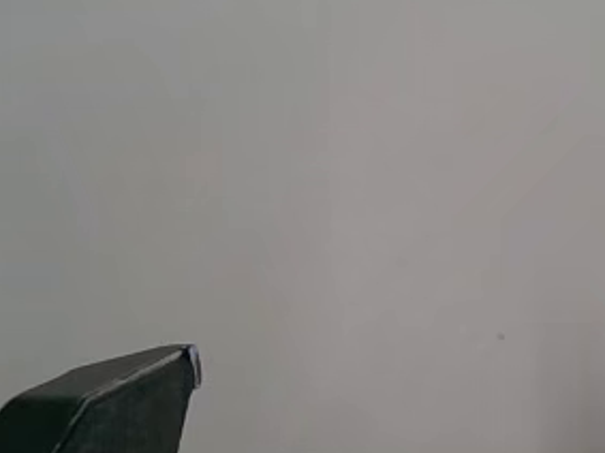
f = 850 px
Work out how far the spot at <593, 430> is from the camera's viewpoint. (Unit: centimeters)
13.0 cm
how far is it the spot at <578, 387> to the spot at <552, 392>
(Unit: centimeters)
0.5 cm
What's the depth to the spot at <323, 351>, in centimeters?
13.9 cm
From the camera, how far is the spot at <178, 392>, in centimeters?
9.7 cm
What distance is the spot at <437, 443> from the camera at, in centimeters?
12.9 cm
Quick one: depth of the spot at <405, 319>, in centimeters?
14.4 cm
